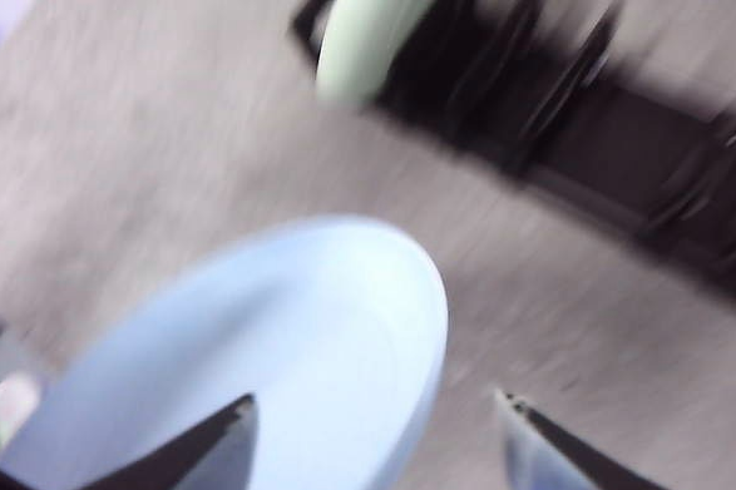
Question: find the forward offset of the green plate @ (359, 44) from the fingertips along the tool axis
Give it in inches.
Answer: 11.4

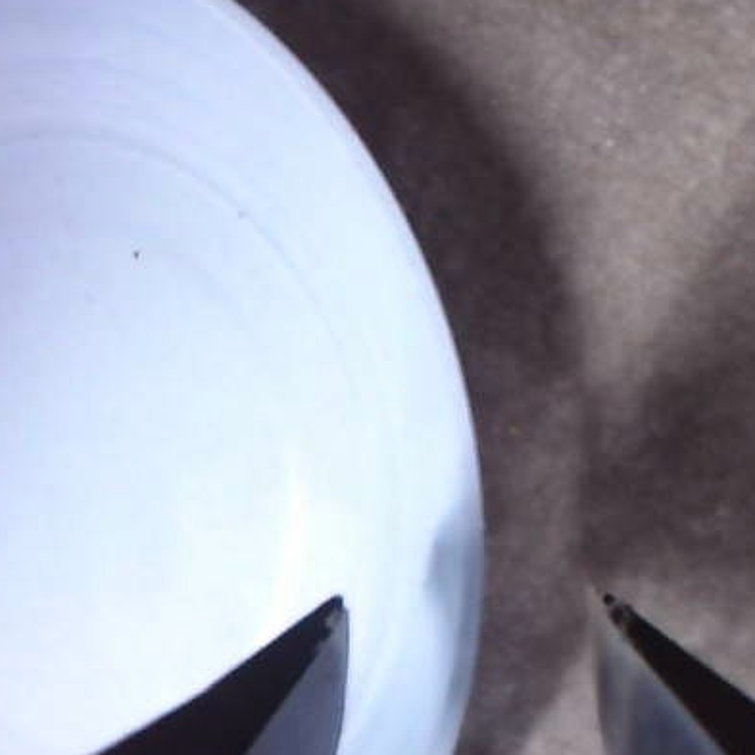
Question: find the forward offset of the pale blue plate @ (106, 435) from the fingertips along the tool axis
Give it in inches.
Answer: 1.9

